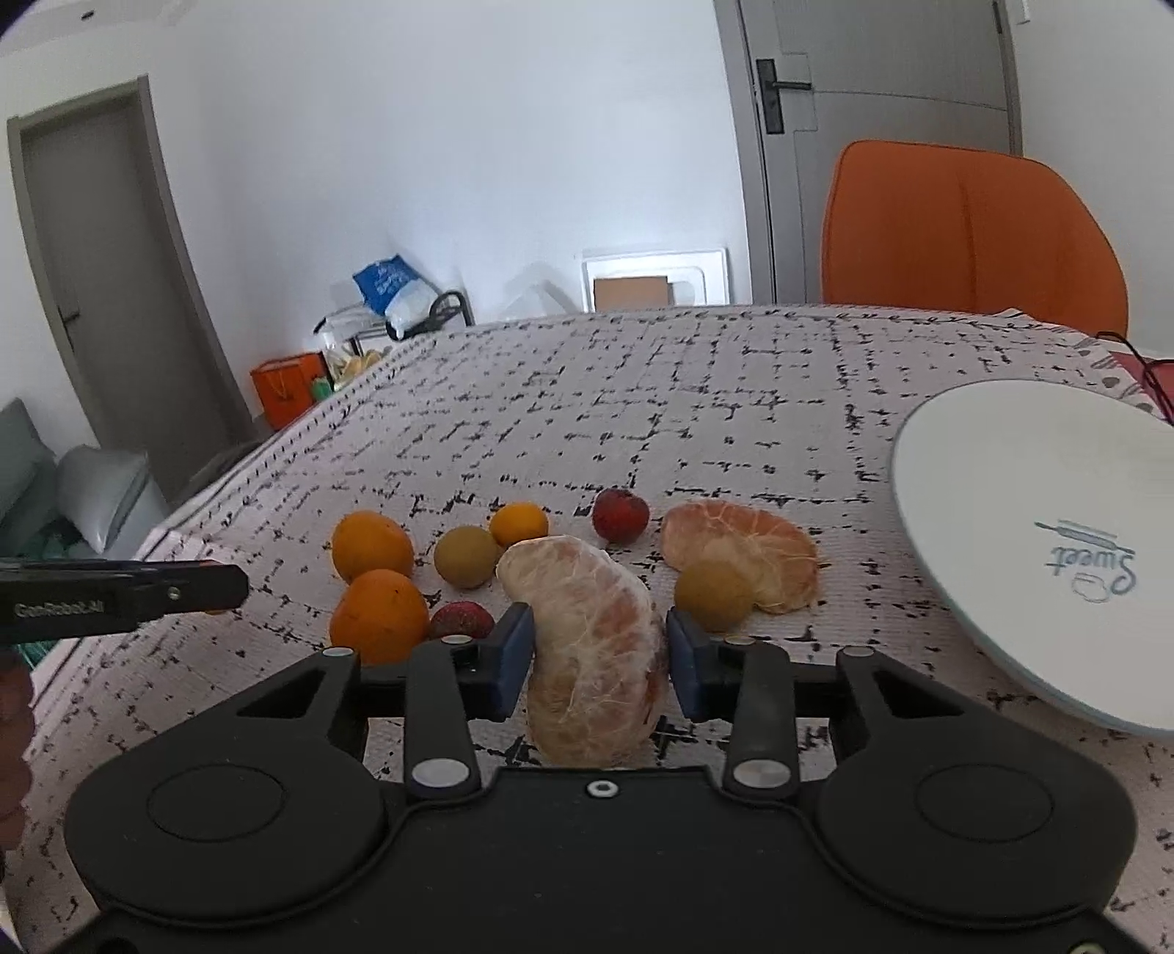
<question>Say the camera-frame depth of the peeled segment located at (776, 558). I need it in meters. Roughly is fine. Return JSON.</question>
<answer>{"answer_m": 0.19}</answer>
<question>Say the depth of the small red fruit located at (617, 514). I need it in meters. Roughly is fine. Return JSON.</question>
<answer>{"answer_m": 0.23}</answer>
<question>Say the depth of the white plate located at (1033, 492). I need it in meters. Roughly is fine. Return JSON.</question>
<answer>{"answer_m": 0.20}</answer>
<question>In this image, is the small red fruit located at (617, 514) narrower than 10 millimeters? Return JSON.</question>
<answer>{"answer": false}</answer>
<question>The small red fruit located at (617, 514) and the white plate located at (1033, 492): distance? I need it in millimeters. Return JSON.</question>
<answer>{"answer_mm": 199}</answer>
